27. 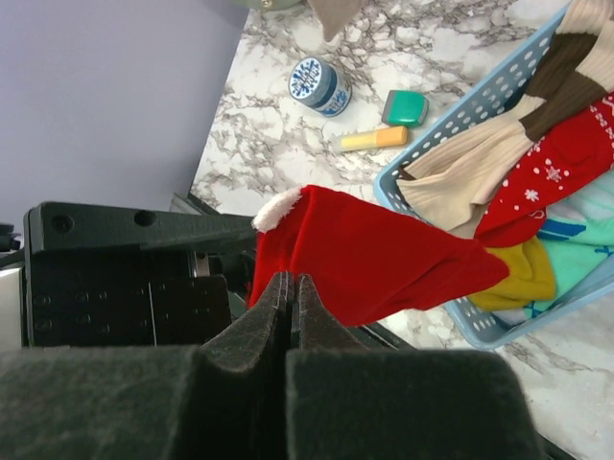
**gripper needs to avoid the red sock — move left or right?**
Left.

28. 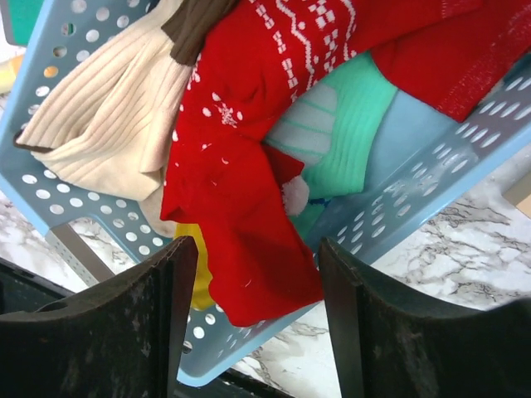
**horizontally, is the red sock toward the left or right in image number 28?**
Right.

